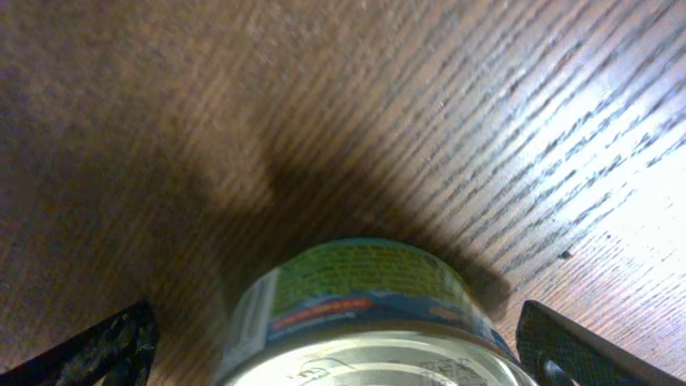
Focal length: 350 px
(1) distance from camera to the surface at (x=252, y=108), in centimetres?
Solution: 7.6 centimetres
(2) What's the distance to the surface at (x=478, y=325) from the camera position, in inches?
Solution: 2.8 inches
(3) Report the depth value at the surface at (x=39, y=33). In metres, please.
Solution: 0.069 metres
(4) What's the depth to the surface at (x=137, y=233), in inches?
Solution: 3.4 inches
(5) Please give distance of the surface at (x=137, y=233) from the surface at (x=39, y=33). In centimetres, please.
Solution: 4.6 centimetres
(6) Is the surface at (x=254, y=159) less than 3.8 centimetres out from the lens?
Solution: No
